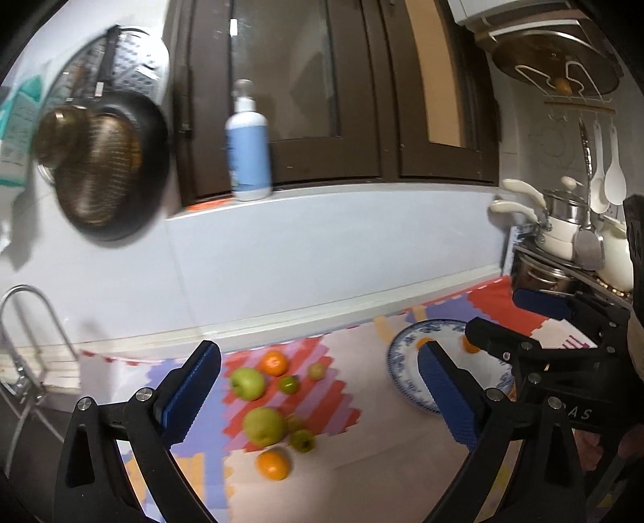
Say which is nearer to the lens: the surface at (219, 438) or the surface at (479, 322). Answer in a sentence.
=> Of the surface at (479, 322) and the surface at (219, 438), the one nearer the lens is the surface at (479, 322).
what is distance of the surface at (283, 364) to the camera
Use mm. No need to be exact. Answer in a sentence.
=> From where the picture was taken, the surface at (283, 364) is about 348 mm away.
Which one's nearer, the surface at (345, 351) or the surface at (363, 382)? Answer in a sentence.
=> Depth-wise, of the surface at (345, 351) and the surface at (363, 382), the nearer is the surface at (363, 382).
